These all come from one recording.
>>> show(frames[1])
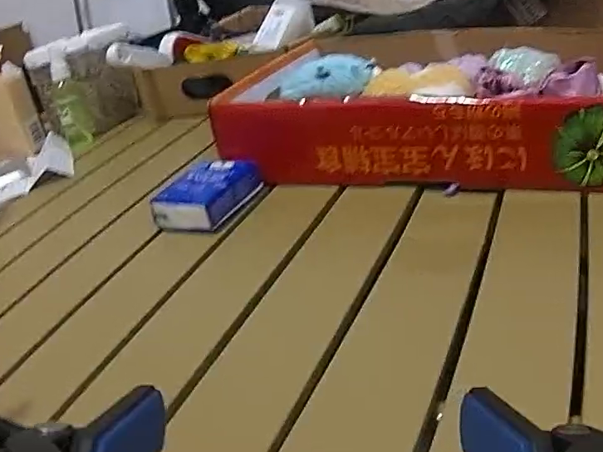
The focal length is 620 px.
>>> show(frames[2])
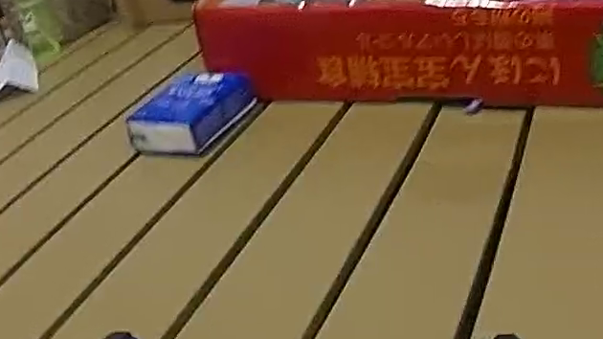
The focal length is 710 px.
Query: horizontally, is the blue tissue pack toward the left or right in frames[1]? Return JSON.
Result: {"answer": "left"}
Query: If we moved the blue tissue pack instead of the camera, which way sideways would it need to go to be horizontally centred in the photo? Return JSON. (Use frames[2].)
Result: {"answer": "right"}
